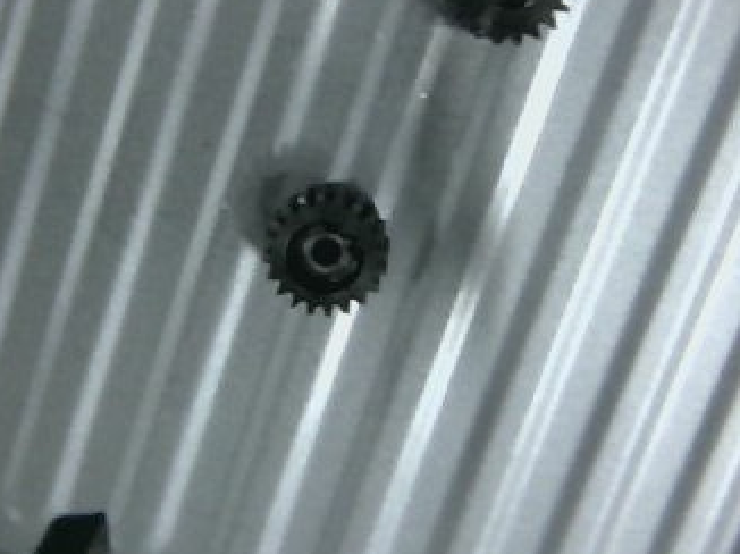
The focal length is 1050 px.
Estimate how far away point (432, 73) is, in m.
0.18
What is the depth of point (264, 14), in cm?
18.0
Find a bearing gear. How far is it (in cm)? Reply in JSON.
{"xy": [325, 232], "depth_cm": 18.0}
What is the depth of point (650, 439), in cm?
19.7
